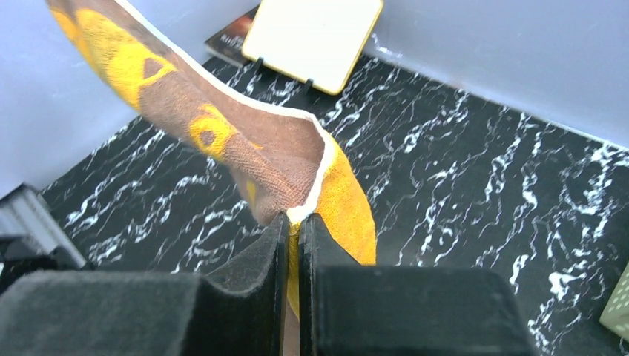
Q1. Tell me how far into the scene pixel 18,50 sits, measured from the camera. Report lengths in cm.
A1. 56.1 centimetres

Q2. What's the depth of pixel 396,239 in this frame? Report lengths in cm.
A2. 51.5 centimetres

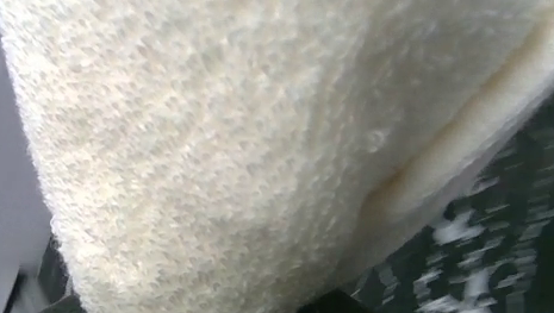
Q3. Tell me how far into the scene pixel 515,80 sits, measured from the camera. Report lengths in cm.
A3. 8.1 centimetres

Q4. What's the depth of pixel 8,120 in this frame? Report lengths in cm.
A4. 70.4 centimetres

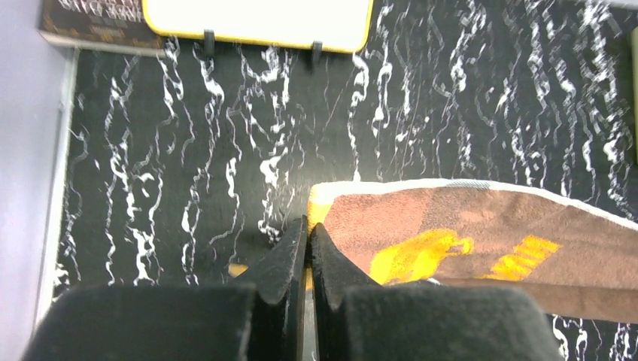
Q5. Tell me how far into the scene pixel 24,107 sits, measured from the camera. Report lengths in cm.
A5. 37.8 centimetres

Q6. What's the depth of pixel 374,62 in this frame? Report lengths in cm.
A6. 50.5 centimetres

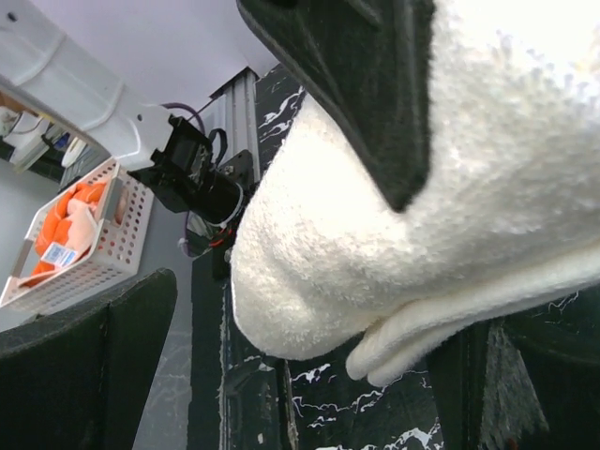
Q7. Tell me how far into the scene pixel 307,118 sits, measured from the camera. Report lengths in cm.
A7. 10.5 centimetres

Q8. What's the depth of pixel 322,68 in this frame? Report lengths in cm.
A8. 8.8 centimetres

